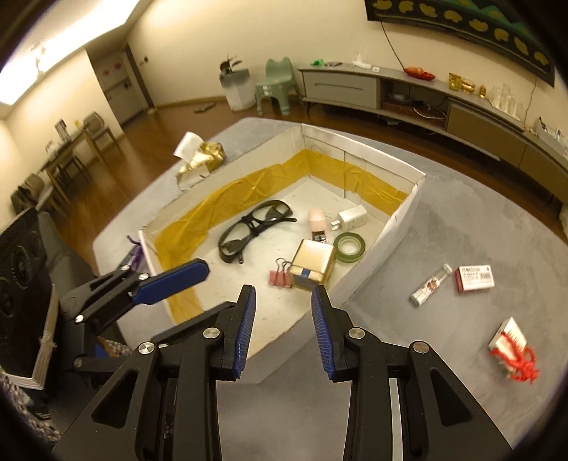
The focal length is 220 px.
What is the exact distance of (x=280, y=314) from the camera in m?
0.275

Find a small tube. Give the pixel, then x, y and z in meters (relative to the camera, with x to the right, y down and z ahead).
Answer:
(430, 285), at (0.202, 0.069, 0.241)

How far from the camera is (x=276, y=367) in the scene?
0.223 metres

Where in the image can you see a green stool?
(279,83)

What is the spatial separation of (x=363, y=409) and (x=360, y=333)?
1.40 inches

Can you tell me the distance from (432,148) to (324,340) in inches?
63.48

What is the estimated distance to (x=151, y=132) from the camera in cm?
266.5

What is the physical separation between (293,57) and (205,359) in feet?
7.487

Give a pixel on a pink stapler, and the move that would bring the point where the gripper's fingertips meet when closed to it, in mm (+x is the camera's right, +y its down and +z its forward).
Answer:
(317, 222), offset (49, -54, 174)

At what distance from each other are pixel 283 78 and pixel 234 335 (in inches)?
84.02

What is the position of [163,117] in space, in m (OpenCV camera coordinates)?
(-2.066, -2.058, 3.056)

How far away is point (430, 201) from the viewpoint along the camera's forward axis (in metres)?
0.339

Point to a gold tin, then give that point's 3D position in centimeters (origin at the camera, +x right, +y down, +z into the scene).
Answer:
(312, 264), at (3.8, 3.6, 25.8)

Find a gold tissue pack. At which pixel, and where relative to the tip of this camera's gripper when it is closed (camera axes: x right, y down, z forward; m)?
(201, 161), offset (-0.186, -0.206, 0.337)

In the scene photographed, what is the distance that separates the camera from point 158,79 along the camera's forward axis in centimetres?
309.9

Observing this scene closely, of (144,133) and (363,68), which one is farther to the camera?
(144,133)

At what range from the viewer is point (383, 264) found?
0.289m

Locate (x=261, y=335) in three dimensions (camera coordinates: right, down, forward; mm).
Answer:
(-26, 131, 261)

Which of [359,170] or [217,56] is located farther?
[217,56]

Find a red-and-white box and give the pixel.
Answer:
[476,278]

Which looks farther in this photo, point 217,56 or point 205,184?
point 217,56

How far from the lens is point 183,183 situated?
493 mm

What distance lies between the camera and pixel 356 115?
1.574 meters
